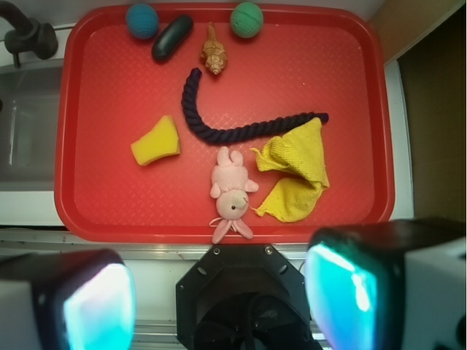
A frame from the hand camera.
Question: Rotate the picture 270 degrees clockwise. Does the shell end up below or above the blue ball?
Options: above | below
Answer: above

Question: If this photo were flipped left-to-right, would the shell be to the right or left of the blue ball?
Options: right | left
Answer: left

